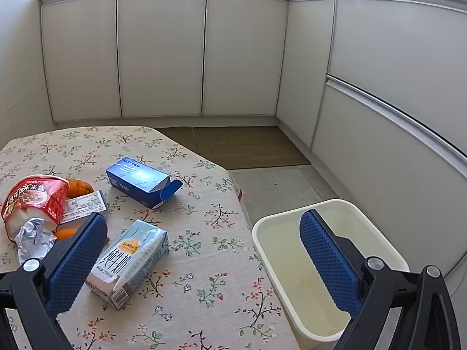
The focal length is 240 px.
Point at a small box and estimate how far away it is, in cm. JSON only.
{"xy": [146, 184], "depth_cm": 36.7}
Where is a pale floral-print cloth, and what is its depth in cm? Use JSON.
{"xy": [204, 326], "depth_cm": 20.9}
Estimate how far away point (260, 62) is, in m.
1.10
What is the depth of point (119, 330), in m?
0.19
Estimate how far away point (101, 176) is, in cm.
44.2
